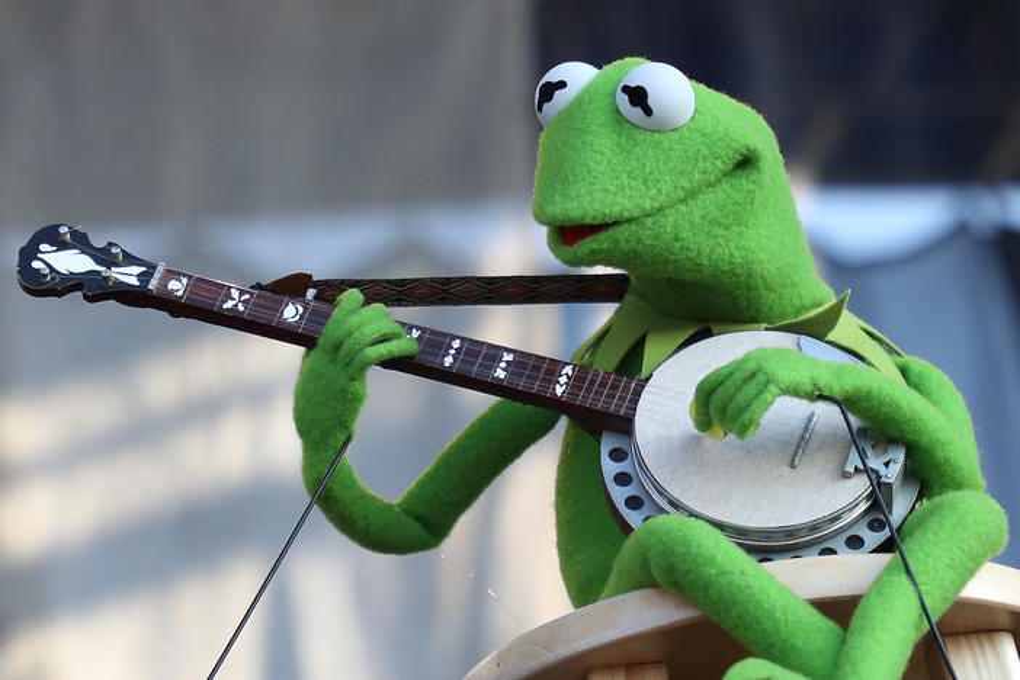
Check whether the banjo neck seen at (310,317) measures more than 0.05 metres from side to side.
No
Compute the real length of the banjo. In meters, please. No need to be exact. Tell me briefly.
I make the banjo about 0.6 metres.
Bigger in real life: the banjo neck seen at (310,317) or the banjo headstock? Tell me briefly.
The banjo neck is bigger in reality.
